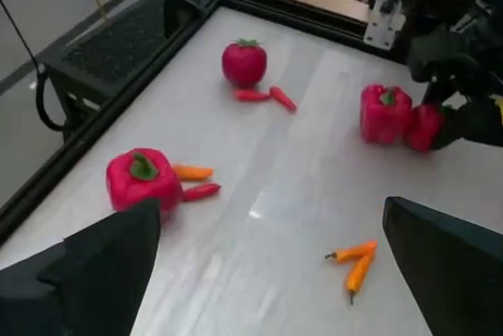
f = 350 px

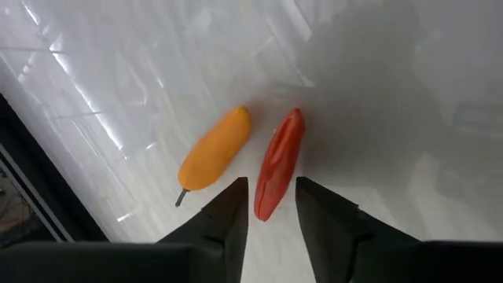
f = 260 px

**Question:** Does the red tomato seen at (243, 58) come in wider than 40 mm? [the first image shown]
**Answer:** Yes

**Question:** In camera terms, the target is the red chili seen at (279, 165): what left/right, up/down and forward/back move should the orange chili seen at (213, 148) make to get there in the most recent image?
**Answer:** 28 mm to the right / 6 mm down / 12 mm back

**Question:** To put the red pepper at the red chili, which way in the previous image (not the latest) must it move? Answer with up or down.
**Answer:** Down

